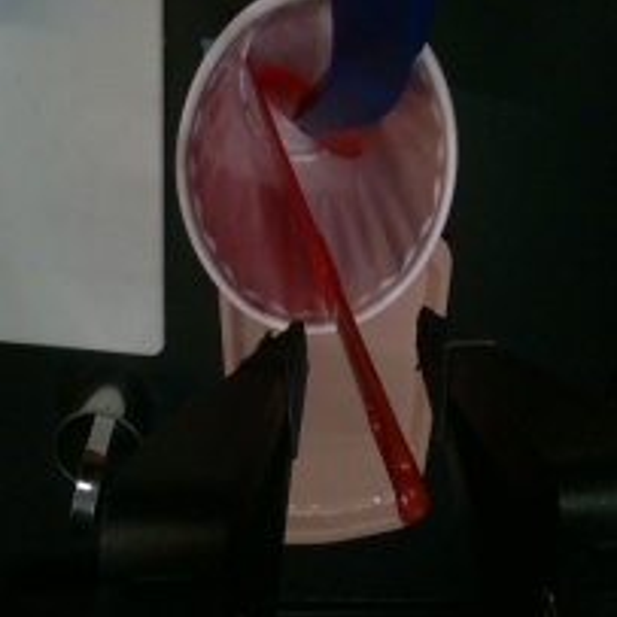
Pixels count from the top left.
Next: depth of the surface at (442, 600) minus depth of the surface at (4, 357). (in centimetres) Number only.
18.7
I wonder if the surface at (569, 423) is further away from the camera than the surface at (454, 594). Write 1 for yes and 0 for no.
0
In terms of distance to the camera, which is greater: the surface at (229, 430) or the surface at (132, 16)?
surface at (132, 16)
For this image, determine the depth of the surface at (487, 405). (in centimetres) Number only.
9.4
Can you estimate how far the surface at (132, 16) is from the surface at (454, 594), in centimetres? Number only.
51.1
distance the surface at (229, 430) and the surface at (4, 357)
(in centimetres) Number only.
31.4
